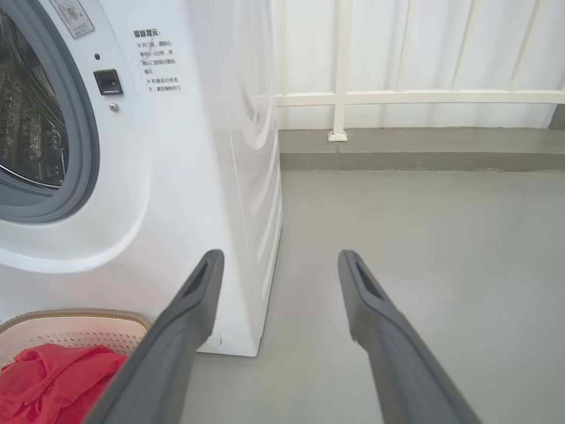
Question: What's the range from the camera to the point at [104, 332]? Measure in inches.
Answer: Around 18.1 inches.

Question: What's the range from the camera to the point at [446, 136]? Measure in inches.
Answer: Around 45.5 inches.

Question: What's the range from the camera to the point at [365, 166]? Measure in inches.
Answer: Around 43.9 inches.

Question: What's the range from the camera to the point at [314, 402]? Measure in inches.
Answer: Around 17.6 inches.

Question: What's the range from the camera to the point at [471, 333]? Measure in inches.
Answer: Around 21.3 inches.

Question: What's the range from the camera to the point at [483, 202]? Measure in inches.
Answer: Around 35.8 inches.

